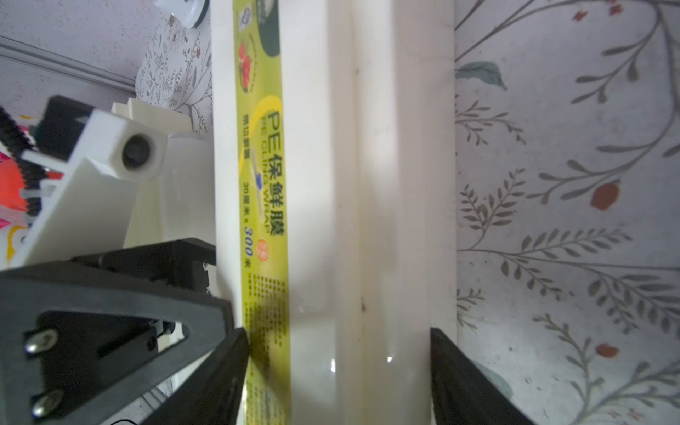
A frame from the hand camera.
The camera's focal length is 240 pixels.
sideways and up-down gripper shift to the yellow-green label at column 256, row 15: 34mm to the left; 110mm up
the yellow-green label at column 256, row 15 distance along gripper axis: 55mm
